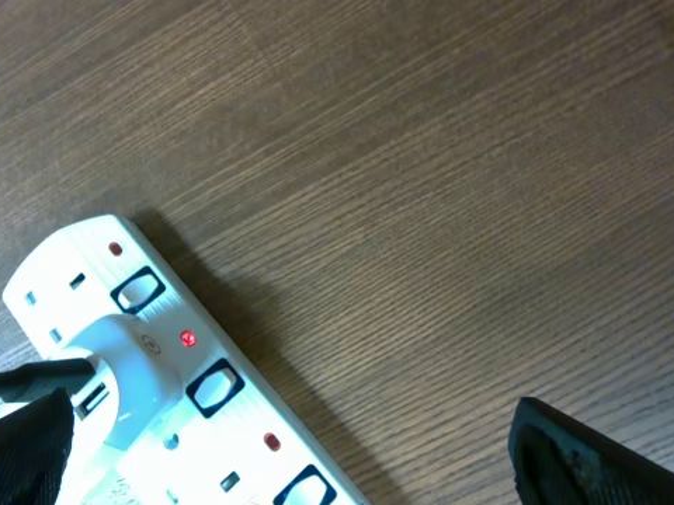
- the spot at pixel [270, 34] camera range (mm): 226
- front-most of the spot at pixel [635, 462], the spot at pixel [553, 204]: spot at pixel [635, 462]
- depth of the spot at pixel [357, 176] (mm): 209
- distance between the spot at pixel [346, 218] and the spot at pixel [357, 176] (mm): 20
